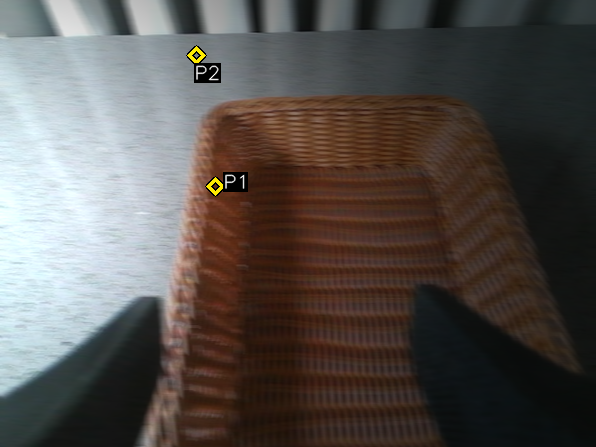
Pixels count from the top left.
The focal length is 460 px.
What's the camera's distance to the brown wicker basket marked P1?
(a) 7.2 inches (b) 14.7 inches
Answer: (b) 14.7 inches
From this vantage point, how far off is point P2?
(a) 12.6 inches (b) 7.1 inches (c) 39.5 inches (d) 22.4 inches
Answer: (d) 22.4 inches
